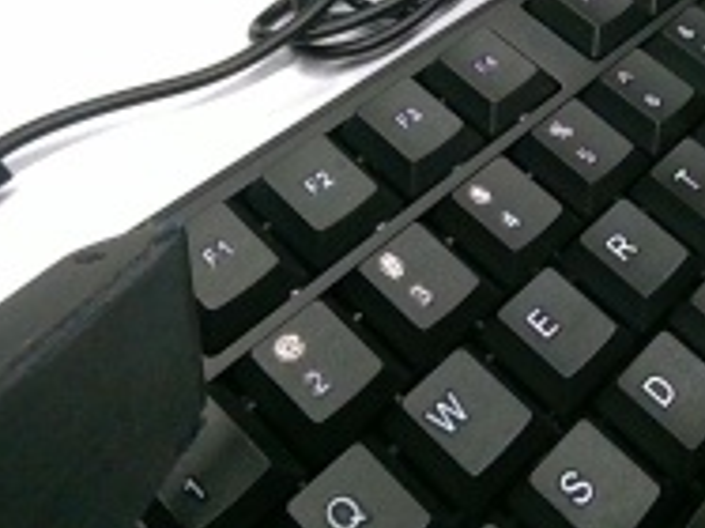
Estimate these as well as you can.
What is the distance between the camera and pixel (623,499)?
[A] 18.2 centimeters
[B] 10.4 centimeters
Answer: B
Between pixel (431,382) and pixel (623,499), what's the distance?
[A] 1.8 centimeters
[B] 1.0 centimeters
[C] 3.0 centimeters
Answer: C
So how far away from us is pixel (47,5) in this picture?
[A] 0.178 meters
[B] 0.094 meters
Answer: A
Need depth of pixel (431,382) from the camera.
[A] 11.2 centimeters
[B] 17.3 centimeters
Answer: A
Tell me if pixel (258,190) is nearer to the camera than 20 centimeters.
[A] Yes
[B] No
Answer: A
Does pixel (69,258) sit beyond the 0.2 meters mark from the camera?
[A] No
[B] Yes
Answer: A
